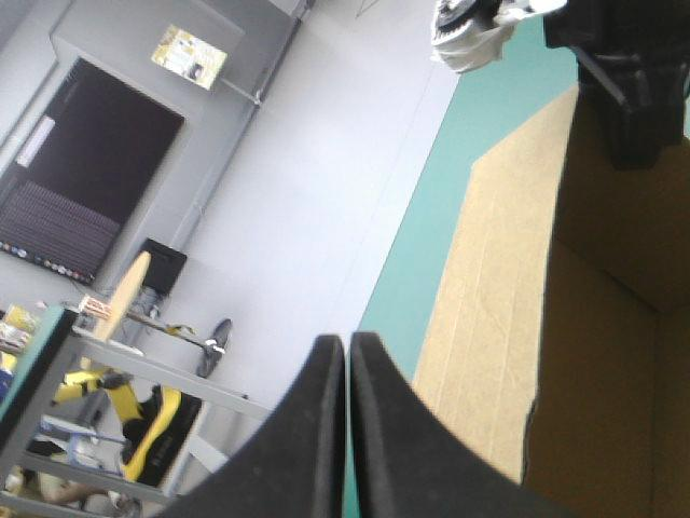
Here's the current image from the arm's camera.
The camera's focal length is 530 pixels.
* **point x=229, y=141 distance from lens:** 6.7 m.
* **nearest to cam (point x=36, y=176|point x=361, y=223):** Point x=361, y=223.
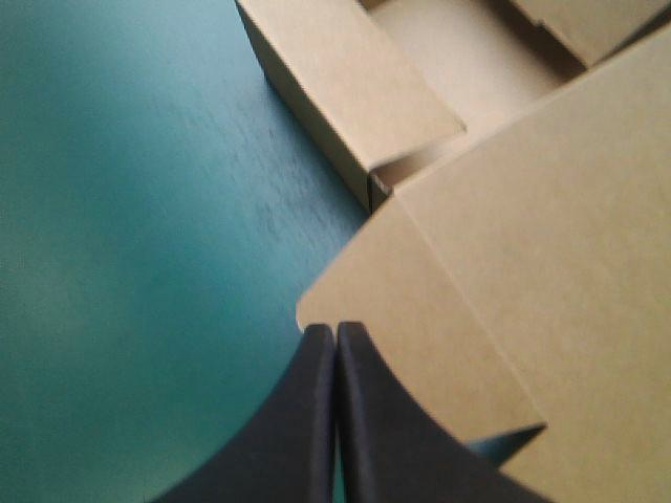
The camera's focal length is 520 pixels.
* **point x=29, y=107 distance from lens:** 0.5 m.
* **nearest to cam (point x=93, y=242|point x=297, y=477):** Point x=297, y=477.
